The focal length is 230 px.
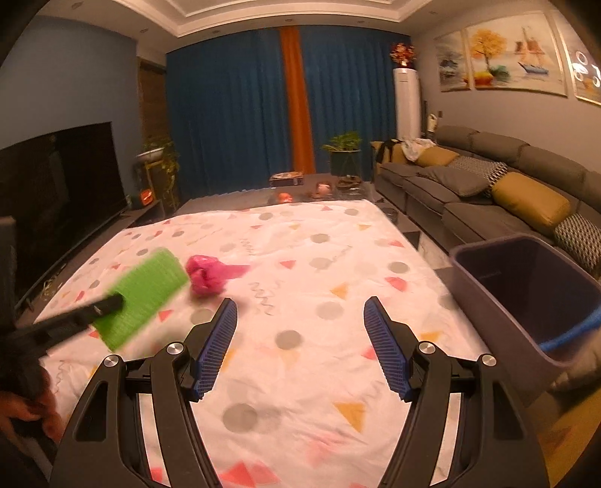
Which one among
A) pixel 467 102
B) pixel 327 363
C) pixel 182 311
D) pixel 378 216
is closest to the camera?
pixel 327 363

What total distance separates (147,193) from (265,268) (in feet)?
6.591

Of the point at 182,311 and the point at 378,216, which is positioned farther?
the point at 378,216

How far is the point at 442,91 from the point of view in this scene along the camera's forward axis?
2005 millimetres

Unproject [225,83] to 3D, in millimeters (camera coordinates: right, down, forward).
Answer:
(-987, -2184, 2453)

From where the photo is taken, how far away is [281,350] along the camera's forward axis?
22.0 centimetres

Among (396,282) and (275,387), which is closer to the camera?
(275,387)

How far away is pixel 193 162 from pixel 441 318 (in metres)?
3.419

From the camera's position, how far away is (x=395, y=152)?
2344 millimetres

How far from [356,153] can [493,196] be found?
3.630 ft

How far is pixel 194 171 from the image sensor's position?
2.986 m

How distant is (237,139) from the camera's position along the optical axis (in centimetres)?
284.2

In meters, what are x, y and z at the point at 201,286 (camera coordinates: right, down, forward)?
(-0.127, 0.053, 0.282)

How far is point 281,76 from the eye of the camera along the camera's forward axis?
2463 millimetres

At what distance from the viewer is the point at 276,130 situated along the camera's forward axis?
2814 millimetres

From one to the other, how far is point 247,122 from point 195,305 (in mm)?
3048

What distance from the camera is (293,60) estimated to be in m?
2.355
